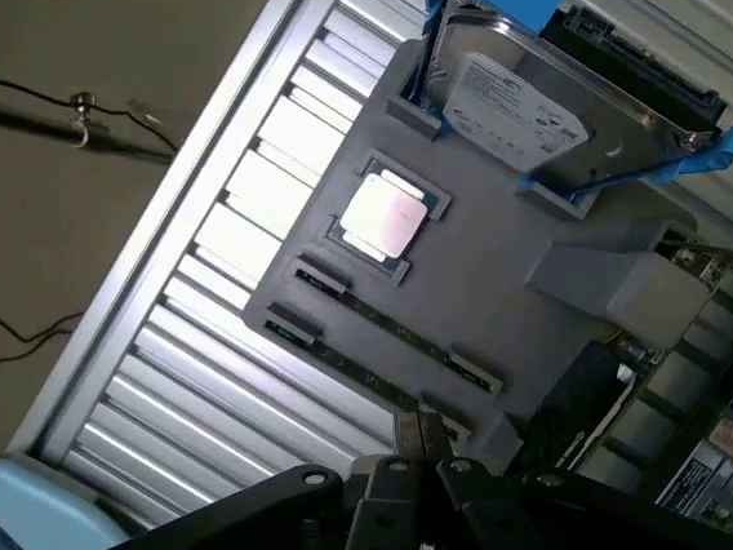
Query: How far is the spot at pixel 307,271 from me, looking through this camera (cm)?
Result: I'd estimate 30.1 centimetres.
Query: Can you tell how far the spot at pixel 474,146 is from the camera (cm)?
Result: 31.1 centimetres or so.
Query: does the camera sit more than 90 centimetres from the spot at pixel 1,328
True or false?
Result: True
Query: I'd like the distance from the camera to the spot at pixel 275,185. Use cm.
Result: I'd say 32.8 centimetres.
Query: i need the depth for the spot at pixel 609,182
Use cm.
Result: Somewhere near 23.6 centimetres.
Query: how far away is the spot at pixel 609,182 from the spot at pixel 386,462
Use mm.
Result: approx 188 millimetres
